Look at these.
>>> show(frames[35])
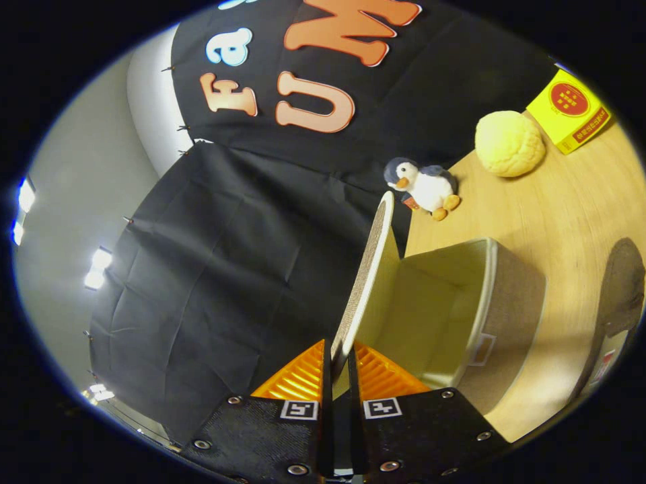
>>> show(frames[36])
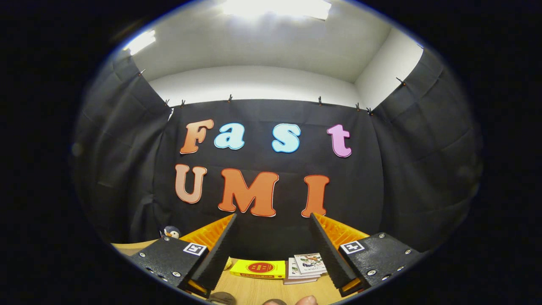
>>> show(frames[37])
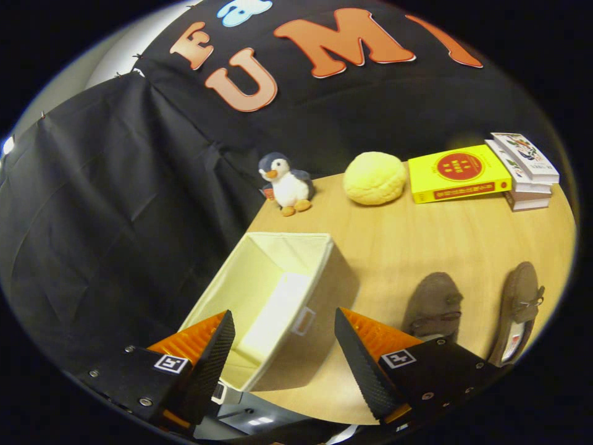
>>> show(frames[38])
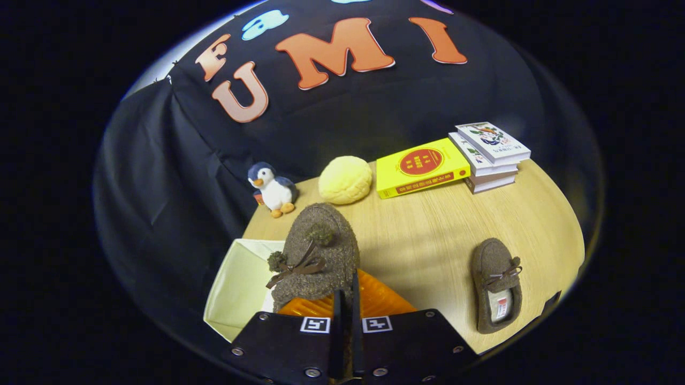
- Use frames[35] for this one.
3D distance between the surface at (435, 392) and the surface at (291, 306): 0.865 m.
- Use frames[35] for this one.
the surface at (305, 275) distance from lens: 0.939 m.
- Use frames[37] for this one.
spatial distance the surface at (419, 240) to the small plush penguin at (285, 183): 0.430 m.
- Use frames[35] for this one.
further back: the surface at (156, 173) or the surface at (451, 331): The surface at (156, 173).
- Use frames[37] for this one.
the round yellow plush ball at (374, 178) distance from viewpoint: 0.447 m.
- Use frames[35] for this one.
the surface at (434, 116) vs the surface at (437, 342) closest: The surface at (437, 342).
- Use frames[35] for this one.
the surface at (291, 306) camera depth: 0.871 m.
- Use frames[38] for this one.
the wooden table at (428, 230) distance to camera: 0.375 m.
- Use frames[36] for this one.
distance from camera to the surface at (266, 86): 1.810 m.
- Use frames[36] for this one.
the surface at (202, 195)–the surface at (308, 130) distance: 0.911 m.
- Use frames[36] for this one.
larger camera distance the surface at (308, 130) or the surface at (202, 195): The surface at (308, 130).
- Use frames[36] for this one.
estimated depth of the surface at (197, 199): 0.816 m.
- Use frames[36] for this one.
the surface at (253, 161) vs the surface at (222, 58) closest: The surface at (253, 161).
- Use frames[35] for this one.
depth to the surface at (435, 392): 0.058 m.
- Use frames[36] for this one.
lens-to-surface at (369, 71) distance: 1.555 m.
